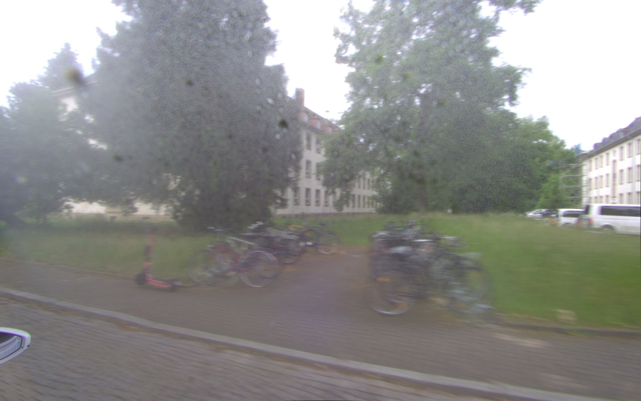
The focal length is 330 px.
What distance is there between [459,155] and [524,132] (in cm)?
2215

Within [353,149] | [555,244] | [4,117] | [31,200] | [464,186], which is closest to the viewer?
[555,244]

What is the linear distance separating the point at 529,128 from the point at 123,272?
157ft

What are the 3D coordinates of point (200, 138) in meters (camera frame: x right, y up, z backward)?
(-4.33, 2.34, -11.78)

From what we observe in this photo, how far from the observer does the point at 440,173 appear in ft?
76.4

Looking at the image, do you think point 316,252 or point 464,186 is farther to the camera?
point 464,186

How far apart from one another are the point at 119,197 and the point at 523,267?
13.7 metres

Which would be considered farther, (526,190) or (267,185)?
(526,190)

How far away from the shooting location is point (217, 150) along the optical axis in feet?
37.2

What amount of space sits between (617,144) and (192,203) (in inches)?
2537

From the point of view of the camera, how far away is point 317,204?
4537cm

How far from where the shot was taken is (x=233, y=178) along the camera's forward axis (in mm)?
11976

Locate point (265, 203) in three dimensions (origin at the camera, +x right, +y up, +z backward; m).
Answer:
(-2.29, 0.11, -13.53)

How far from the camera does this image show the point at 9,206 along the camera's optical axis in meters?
16.3

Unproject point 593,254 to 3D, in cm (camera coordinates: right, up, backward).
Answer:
(424, -72, -510)

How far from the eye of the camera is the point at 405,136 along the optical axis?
88.8 feet

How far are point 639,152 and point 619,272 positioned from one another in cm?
5624

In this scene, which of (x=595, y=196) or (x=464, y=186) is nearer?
(x=464, y=186)

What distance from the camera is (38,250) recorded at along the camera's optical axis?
10.1m

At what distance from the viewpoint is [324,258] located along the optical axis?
9.92 meters

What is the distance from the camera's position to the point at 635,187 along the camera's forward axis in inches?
1796

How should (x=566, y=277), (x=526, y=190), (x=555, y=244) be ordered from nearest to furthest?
(x=566, y=277)
(x=555, y=244)
(x=526, y=190)

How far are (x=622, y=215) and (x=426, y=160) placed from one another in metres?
11.7
